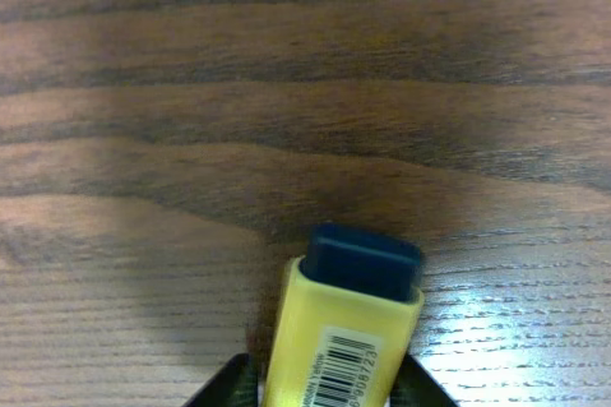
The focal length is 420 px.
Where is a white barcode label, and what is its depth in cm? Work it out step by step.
Location: (345, 365)
Edge pixels: (307, 381), (365, 398)
Span in pixels = √((365 - 307)² + (398 - 381)²) = 60 px
Physical span ≈ 1.2 cm
Distance = focal length · physical span / span in pixels = 420 · 1.2 / 60 = 8.4 cm
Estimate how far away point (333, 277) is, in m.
0.07
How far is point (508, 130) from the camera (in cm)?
7.6
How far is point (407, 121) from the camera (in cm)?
7.7
